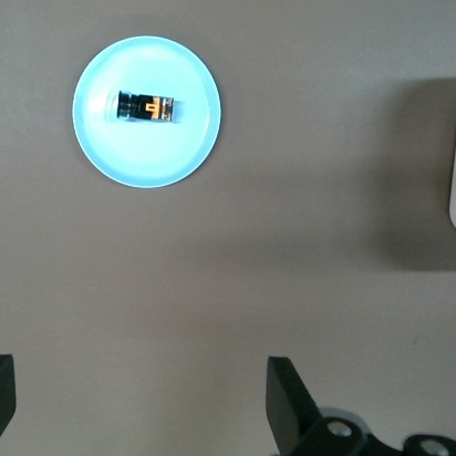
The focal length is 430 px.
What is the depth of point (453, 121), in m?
0.55
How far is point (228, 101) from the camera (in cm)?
55.0
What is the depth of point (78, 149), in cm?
56.2
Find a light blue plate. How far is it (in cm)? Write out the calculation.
Position in the image: (137, 153)
Endpoints: (147, 37), (147, 187)
Span in the image = 187 - 37 = 150 px
Real span ≈ 18.5 cm
Distance from the camera = focal length · real span / span in the image = 430 · 18.5 / 150 = 53.0 cm
